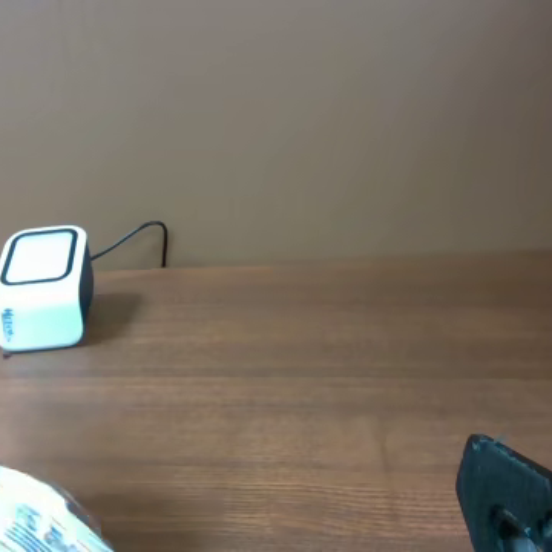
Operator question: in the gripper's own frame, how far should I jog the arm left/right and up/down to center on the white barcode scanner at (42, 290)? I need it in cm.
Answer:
The sideways and vertical offset from the gripper's axis to the white barcode scanner at (42, 290) is 17.1 cm to the left and 13.9 cm down.
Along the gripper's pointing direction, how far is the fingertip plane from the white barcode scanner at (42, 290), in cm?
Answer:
Counting only the direction the gripper points, the white barcode scanner at (42, 290) is ahead of the jaw tips by 35.1 cm.
